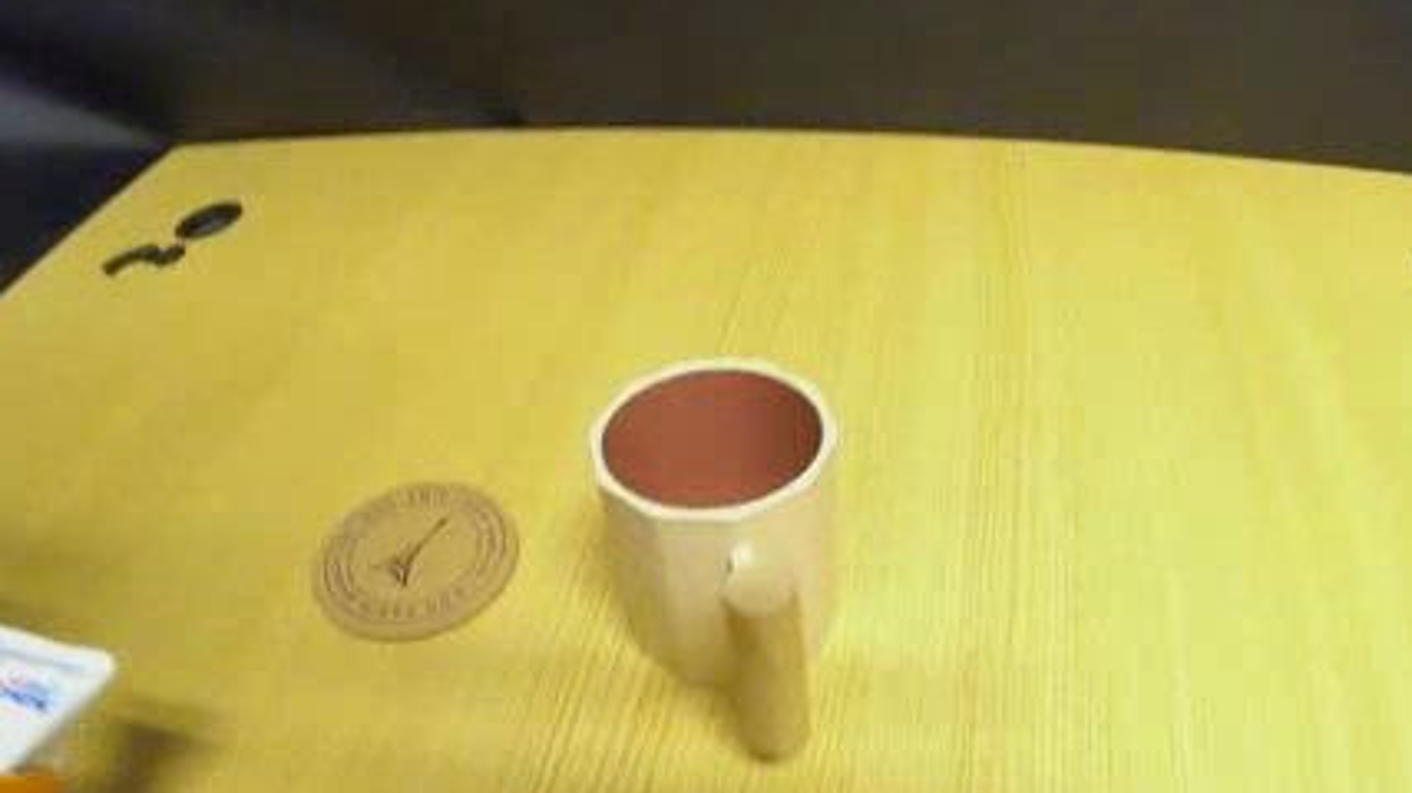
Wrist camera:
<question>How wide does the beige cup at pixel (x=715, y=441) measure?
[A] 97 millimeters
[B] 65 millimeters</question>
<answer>B</answer>
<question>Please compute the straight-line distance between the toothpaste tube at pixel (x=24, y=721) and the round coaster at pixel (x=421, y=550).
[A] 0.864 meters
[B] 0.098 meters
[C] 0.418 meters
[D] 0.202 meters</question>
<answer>D</answer>
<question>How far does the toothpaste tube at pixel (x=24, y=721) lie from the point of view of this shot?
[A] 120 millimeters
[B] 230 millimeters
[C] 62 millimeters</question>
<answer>B</answer>
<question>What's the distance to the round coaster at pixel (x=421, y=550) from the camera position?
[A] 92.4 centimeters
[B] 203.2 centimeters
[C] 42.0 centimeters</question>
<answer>C</answer>
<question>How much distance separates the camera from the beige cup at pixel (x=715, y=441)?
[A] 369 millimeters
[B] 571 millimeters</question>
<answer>A</answer>
